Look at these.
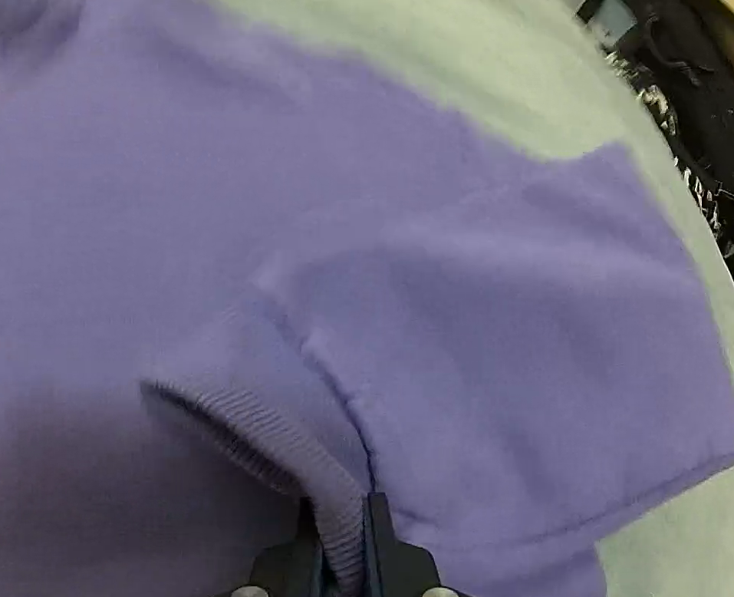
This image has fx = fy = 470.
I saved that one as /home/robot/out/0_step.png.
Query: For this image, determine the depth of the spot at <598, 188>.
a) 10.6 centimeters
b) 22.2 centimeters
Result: b
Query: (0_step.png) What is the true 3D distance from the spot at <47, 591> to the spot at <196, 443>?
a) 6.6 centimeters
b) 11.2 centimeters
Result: a
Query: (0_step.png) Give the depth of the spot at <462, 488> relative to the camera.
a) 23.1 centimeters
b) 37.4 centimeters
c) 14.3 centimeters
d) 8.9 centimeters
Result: c
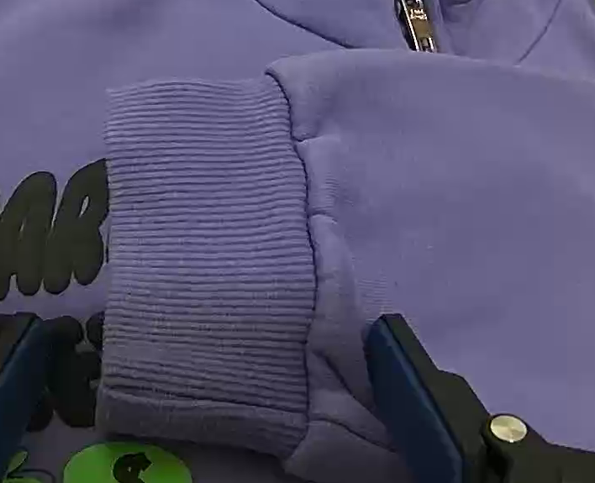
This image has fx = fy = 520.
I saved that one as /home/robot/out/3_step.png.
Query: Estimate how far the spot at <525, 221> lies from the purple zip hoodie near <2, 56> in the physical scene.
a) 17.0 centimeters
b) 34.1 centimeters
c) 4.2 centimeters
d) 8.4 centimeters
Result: a
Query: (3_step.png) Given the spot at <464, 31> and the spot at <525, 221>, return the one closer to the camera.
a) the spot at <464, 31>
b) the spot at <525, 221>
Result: b
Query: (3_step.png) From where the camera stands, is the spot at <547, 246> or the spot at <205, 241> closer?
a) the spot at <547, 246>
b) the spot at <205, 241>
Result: b
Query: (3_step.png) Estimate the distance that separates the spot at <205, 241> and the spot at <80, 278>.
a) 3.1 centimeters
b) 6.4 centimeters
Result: a
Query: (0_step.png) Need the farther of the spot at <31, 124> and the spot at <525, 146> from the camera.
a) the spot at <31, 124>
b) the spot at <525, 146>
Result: b
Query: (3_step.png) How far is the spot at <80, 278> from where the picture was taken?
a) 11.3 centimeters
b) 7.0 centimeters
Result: a
